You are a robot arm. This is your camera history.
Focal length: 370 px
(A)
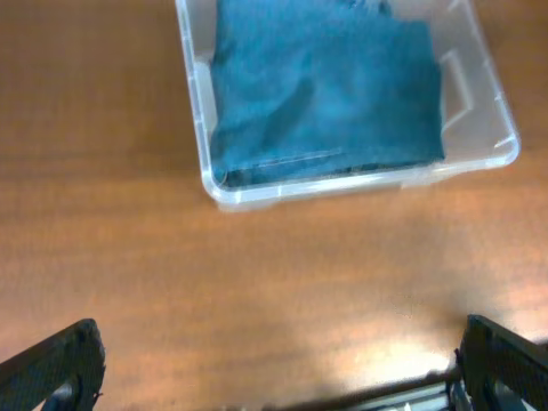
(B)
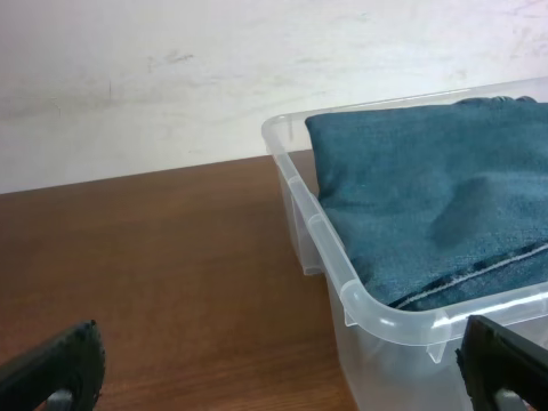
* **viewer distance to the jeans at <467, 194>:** 26 cm
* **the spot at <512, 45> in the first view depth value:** 68 cm
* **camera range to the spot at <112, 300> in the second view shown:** 36 cm
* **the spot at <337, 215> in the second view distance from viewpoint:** 29 cm
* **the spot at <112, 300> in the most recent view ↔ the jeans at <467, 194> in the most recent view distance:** 33 cm
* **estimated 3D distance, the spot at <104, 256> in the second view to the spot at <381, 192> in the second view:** 32 cm
